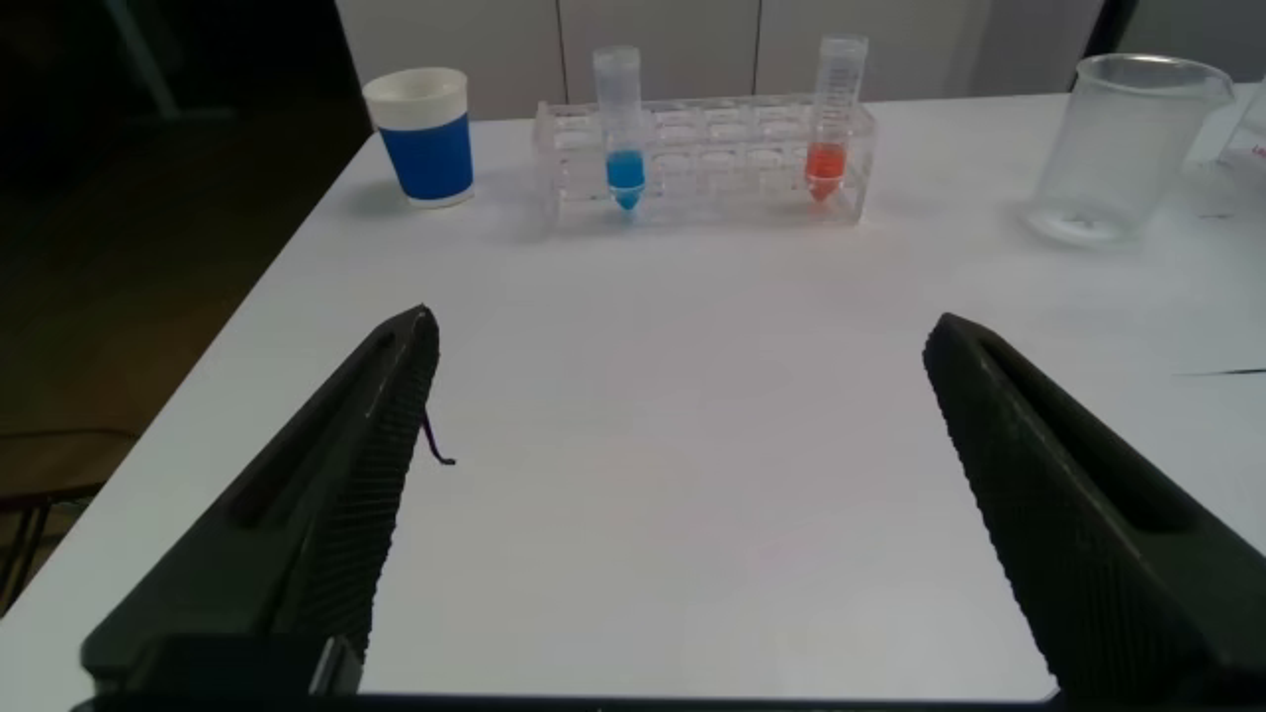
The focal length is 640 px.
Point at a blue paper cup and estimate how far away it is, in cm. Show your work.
Location: (416, 97)
Edge pixels: (413, 70), (423, 206)
Size in pixels = sqrt((423 - 413)^2 + (206 - 70)^2) = 136 px
Actual size ≈ 10.6 cm
Depth = focal length * actual size / size in pixels = 640 * 10.6 / 136 = 49.9 cm
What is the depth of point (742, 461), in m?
0.31
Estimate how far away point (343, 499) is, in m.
0.08
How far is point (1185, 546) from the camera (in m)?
0.07
